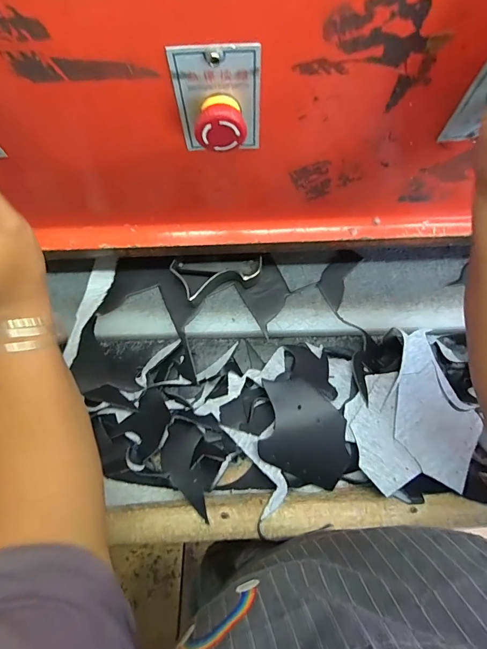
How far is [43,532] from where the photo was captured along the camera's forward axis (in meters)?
0.266

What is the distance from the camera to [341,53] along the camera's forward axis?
252mm

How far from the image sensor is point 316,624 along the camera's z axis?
0.213 m

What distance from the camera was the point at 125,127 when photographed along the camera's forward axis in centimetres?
50.0

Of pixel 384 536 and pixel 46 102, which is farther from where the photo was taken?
pixel 46 102

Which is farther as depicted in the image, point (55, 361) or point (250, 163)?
point (250, 163)

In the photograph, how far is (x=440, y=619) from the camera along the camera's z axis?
21.3 cm

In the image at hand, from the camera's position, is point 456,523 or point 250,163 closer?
point 456,523

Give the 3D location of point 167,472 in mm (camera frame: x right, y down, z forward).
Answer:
(-87, 169, 439)

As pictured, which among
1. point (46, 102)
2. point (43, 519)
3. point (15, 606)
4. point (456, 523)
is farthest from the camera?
point (46, 102)

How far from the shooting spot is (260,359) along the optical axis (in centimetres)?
51.0

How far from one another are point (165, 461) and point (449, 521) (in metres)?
0.311

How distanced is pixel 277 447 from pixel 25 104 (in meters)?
0.492

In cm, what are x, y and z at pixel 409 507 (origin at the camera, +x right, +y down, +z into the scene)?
(17.7, 19.4, 40.9)

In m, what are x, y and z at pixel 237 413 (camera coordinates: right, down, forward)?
(-0.007, 0.109, 0.472)

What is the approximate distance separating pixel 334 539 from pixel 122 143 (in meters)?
0.514

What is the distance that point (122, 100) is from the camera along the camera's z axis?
0.485m

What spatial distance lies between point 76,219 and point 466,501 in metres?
0.567

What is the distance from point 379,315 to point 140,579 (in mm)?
1134

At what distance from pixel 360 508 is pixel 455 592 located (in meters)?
0.197

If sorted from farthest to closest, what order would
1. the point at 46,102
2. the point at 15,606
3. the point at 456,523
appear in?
the point at 46,102, the point at 456,523, the point at 15,606

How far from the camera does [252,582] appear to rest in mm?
262

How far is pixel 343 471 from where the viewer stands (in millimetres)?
439
